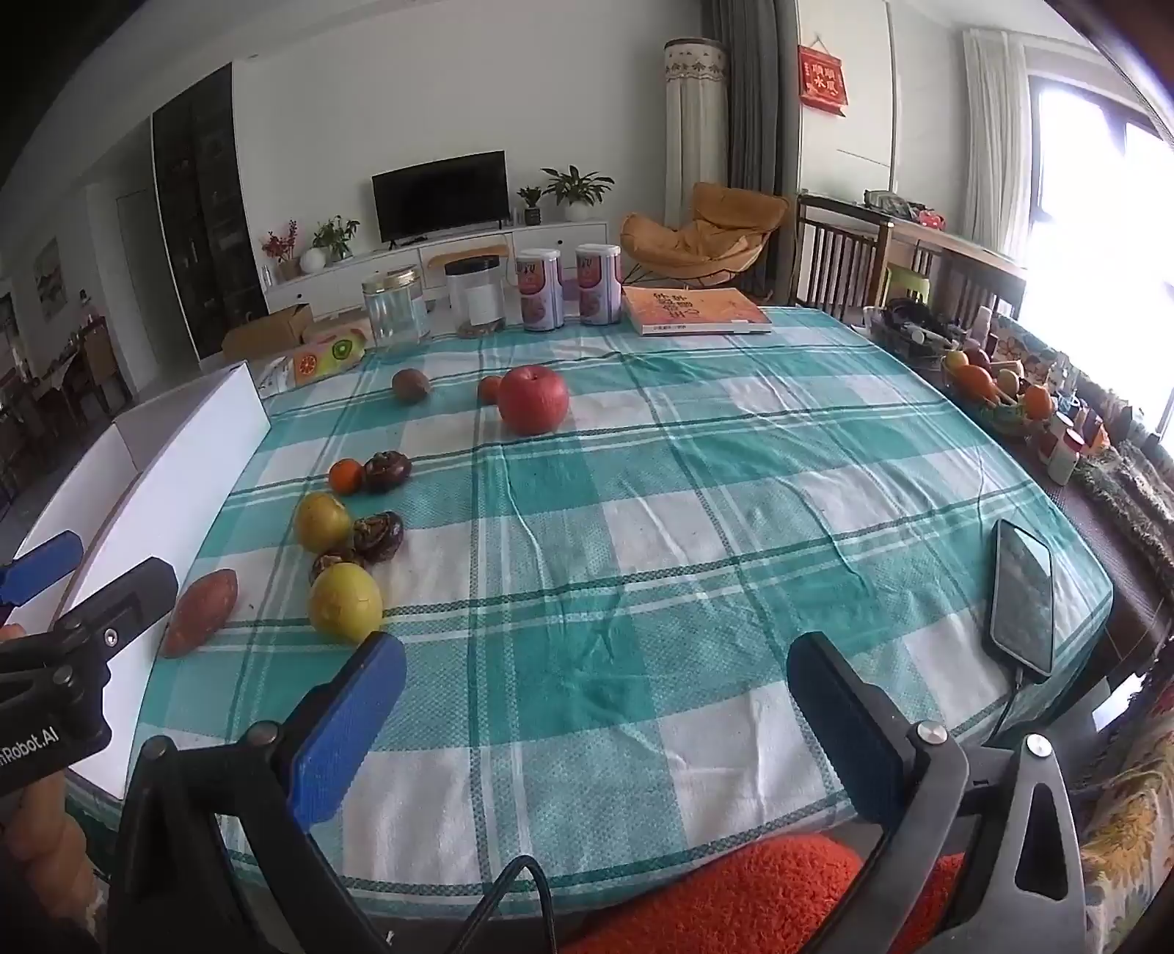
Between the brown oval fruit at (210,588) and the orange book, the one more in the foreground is the brown oval fruit.
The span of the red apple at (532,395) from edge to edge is 6.5 cm.
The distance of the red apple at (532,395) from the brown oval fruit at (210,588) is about 32.0 cm.
